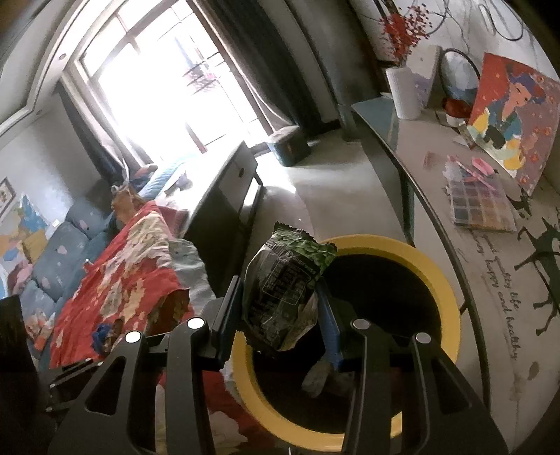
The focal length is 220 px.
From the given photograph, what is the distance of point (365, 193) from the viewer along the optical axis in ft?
3.526

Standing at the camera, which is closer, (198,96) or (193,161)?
(193,161)

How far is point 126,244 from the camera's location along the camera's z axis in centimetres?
52.8

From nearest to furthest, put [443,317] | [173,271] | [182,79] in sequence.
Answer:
[443,317] < [173,271] < [182,79]

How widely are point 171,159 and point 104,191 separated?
120.7 centimetres

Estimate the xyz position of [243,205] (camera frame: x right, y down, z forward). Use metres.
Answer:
(-0.202, -0.142, 1.248)

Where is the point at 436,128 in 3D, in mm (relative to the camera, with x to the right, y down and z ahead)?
(496, -316, 482)

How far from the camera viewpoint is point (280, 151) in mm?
1580

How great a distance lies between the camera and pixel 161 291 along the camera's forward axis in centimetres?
28.3

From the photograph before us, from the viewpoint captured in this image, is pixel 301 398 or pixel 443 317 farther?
pixel 301 398

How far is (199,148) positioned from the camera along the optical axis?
7.320ft

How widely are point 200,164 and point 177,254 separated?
1.095 metres

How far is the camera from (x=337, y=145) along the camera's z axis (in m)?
1.571

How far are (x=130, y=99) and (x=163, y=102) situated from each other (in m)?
0.515

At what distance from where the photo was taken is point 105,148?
1.813 meters

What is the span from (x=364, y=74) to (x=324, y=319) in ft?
5.410

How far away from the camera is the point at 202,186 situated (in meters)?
1.006

